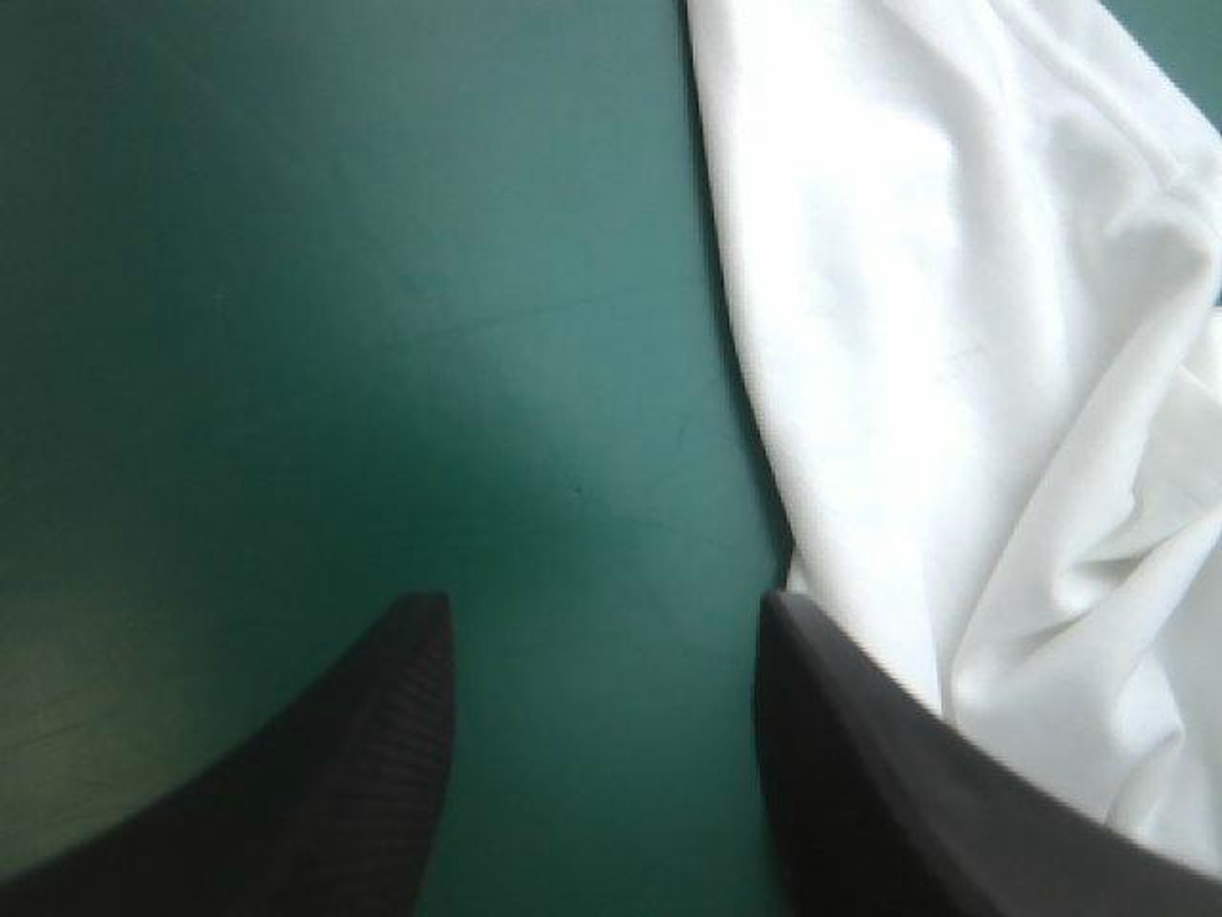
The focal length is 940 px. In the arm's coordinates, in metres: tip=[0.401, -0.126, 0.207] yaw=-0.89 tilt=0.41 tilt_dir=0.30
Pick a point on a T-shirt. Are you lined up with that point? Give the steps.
T-shirt: at (955, 325)
Spot straight below the gripper: (531, 545)
Gap right in the picture ~ 0.116 m
Gap up in the picture ~ 0.054 m
Picture right, in the arm's axes = (cos(yaw), sin(yaw)) = (cos(-0.89), sin(-0.89)) = (0.629, -0.777)
Picture up, in the arm's axes = (-sin(yaw), cos(yaw)) = (0.777, 0.629)
Move = gap right * picture right + gap up * picture up = 0.116 * (0.629, -0.777) + 0.054 * (0.777, 0.629) = (0.115, -0.056) m
Goal = tip + move = (0.401, -0.126) + (0.115, -0.056) = (0.516, -0.182) m
Distance to move = sqrt(0.115**2 + (-0.056)**2) = 0.128 m
Lined up (within 0.02 m)? 0.128 >= 0.02, so no
